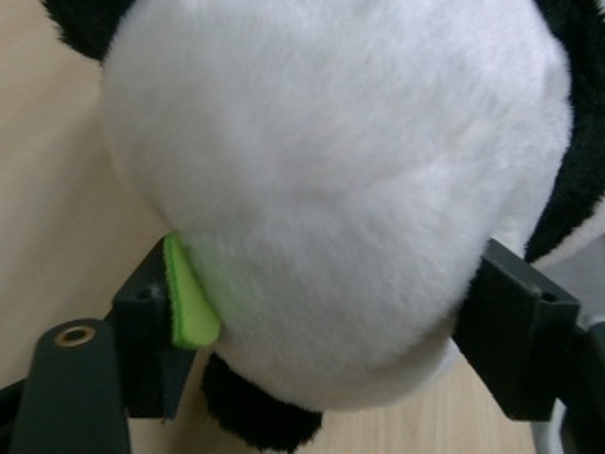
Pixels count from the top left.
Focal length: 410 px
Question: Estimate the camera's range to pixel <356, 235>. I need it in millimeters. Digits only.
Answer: 86

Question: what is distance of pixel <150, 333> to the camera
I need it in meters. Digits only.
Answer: 0.070

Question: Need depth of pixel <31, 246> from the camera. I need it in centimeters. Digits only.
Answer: 12.7

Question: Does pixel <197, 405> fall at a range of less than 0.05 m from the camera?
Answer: no

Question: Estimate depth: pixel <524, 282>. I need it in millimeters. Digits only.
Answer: 72

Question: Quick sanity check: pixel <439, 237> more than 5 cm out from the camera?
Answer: yes

